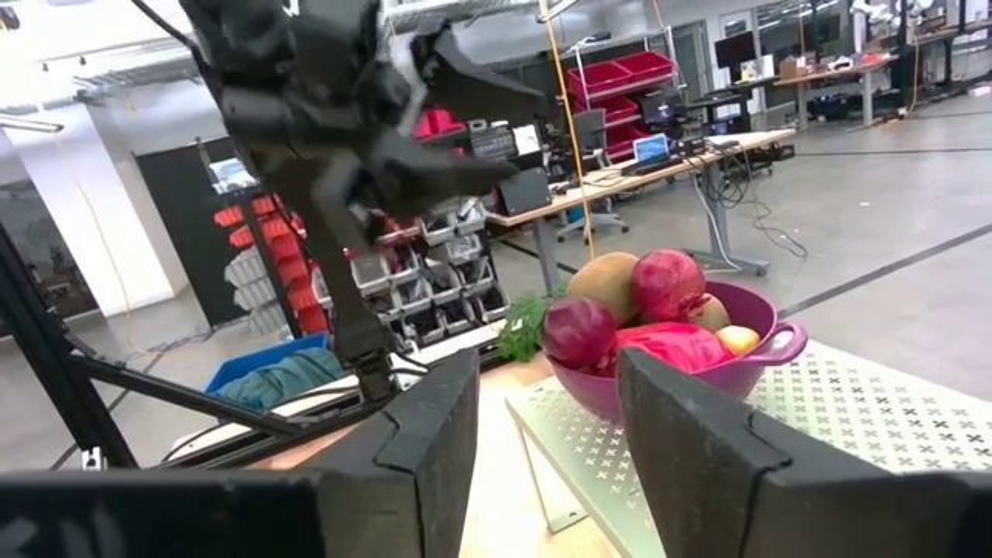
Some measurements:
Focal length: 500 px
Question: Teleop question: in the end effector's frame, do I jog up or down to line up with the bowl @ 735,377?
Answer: down

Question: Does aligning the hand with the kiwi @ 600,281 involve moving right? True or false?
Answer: True.

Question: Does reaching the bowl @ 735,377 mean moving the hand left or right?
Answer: right

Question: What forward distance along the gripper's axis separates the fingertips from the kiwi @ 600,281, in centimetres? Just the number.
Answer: 23.6

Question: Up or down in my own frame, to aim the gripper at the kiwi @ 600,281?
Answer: down

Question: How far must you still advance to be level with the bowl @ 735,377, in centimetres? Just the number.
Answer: 14.1

